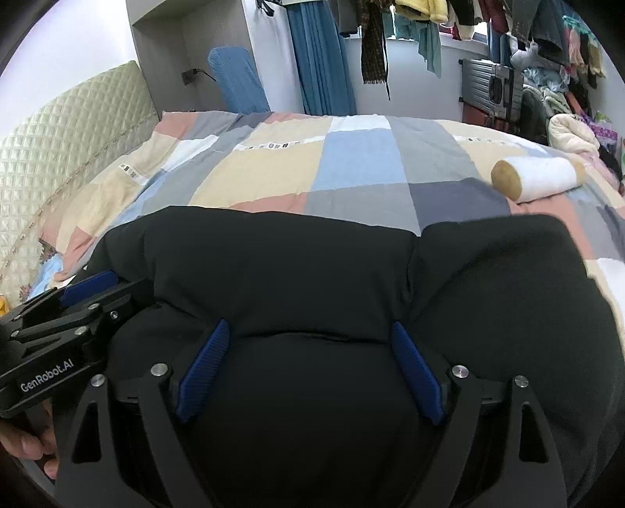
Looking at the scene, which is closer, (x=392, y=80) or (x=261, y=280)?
(x=261, y=280)

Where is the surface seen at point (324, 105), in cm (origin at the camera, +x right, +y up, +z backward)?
(12.5, 125.3, -168.6)

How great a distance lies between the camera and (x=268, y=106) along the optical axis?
1.080 m

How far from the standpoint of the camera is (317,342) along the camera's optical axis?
10.4 cm

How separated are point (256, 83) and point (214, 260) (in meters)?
1.238

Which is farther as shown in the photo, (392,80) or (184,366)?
(392,80)

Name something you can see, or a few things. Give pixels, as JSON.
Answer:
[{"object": "padded headboard", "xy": [58, 156]}]

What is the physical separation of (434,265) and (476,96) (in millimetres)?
1968

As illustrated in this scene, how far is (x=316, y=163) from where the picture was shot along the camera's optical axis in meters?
0.441

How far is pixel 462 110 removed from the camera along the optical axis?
1483 mm

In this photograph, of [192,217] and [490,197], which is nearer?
[192,217]

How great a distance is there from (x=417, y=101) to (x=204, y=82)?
166.7 cm

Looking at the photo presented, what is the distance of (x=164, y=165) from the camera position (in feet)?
1.984

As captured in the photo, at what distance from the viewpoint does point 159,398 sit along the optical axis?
5.2cm

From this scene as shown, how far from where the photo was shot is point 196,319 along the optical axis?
112 millimetres

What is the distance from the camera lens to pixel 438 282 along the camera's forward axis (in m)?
0.109

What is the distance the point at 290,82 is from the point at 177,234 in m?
1.790

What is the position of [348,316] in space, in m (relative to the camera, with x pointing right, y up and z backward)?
(0.018, -0.026, -0.104)
